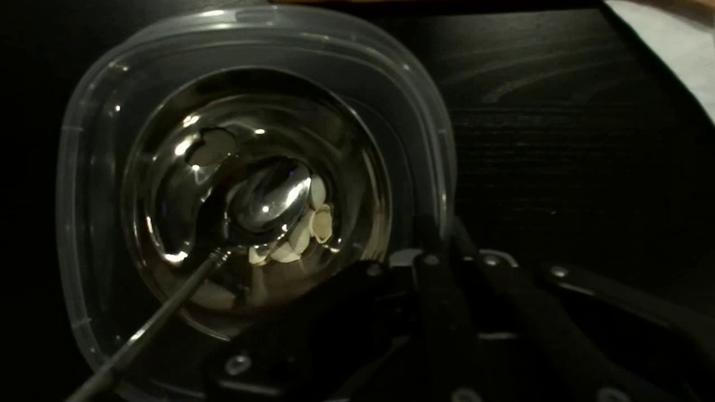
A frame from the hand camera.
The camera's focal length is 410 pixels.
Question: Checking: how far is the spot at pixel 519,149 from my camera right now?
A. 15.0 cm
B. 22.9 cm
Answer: B

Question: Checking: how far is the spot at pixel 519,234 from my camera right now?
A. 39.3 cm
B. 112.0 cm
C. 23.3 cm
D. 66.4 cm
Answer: C

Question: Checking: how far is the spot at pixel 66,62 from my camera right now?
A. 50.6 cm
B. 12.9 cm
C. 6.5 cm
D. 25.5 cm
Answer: D

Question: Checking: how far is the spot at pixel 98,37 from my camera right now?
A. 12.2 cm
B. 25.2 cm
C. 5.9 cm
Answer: B

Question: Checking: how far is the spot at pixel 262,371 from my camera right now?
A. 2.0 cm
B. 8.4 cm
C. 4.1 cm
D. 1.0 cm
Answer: B

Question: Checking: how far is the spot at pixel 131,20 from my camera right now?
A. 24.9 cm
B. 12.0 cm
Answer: A

